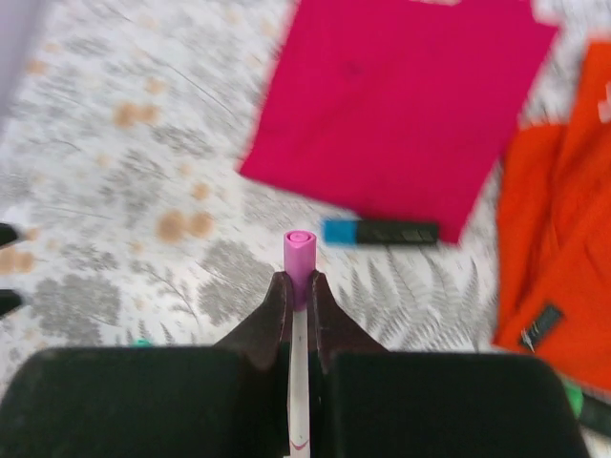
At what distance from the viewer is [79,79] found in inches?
21.39

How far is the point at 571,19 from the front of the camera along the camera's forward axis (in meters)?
0.33

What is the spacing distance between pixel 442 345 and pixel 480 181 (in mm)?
141

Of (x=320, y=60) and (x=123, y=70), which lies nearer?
(x=320, y=60)

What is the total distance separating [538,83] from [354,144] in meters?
0.17

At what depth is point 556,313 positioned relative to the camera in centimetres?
26.7

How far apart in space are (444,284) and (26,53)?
29.12 inches

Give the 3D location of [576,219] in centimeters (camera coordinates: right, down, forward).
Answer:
(20.1, -1.0, 27.6)

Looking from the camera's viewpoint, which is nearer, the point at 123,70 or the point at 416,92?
the point at 416,92

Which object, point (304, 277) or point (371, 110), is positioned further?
point (371, 110)

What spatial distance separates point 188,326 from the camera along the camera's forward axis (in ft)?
1.32

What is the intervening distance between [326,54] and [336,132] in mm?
86

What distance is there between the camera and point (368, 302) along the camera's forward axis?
34.3 centimetres

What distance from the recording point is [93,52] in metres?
0.55

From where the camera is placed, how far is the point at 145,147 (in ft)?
1.55

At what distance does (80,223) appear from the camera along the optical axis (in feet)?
1.59

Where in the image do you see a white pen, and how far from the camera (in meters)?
(299,249), 0.134 meters

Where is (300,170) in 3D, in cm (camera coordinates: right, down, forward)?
(-0.6, -6.2, 37.0)
